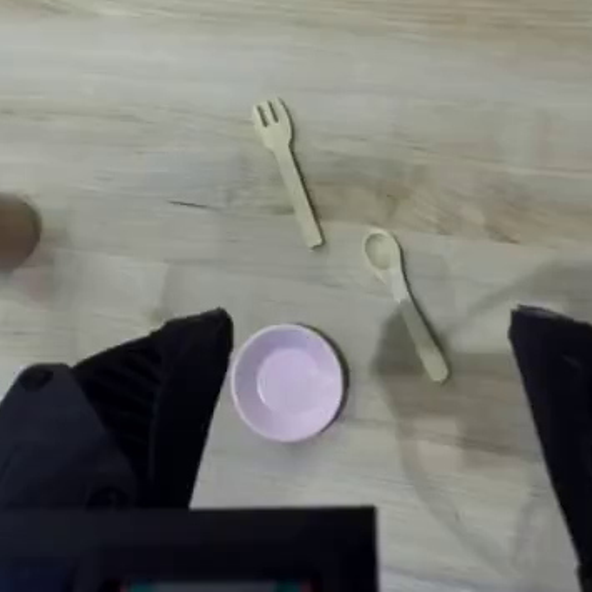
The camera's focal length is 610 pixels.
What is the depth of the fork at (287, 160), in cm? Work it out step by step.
Actual size ≈ 11.3 cm
Edges: (264, 102), (321, 244)
Apparent size = √((321 - 264)² + (244 - 102)²) = 153 px
Distance = focal length · actual size / apparent size = 610 · 11.3 / 153 = 45.1 cm
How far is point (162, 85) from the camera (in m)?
0.458
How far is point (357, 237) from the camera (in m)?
0.421
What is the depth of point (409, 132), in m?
0.419
